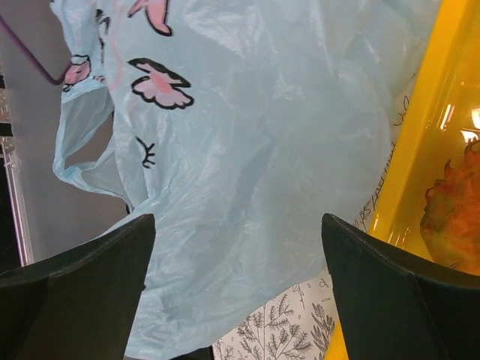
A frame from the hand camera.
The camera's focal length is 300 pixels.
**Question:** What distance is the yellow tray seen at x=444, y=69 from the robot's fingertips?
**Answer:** Approximately 5.4 in.

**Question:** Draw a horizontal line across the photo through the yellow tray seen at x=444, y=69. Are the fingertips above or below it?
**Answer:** Below.

